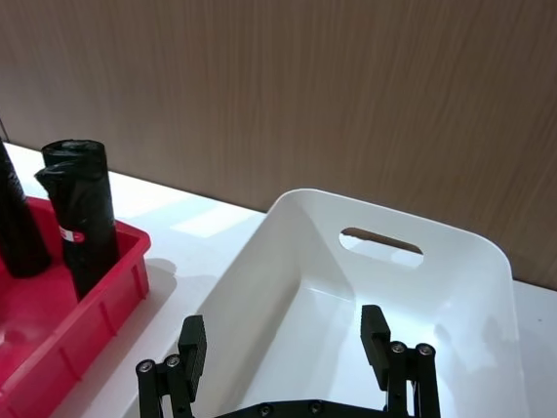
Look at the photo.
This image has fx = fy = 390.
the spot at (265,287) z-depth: 35.9 centimeters
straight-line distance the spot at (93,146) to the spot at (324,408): 28.2 centimeters
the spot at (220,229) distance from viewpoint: 48.8 centimeters
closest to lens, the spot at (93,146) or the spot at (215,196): The spot at (93,146)
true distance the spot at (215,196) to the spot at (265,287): 21.4 centimeters
